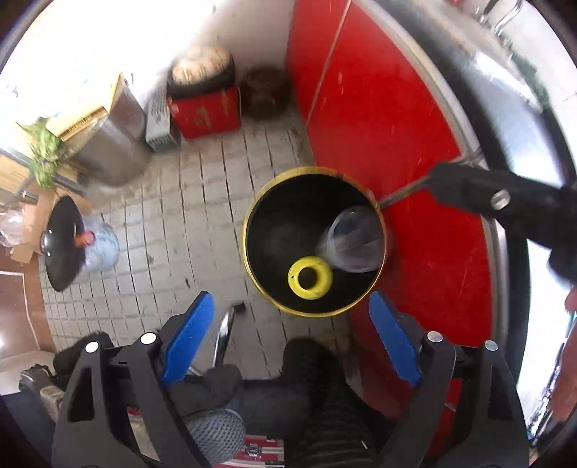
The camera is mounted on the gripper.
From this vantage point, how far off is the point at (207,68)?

56.3 centimetres

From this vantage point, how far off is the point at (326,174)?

37.0 centimetres

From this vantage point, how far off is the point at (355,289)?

39.9 centimetres

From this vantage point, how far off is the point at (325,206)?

48.9 centimetres

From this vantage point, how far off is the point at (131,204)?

80.9 centimetres

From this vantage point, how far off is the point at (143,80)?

64.4 centimetres

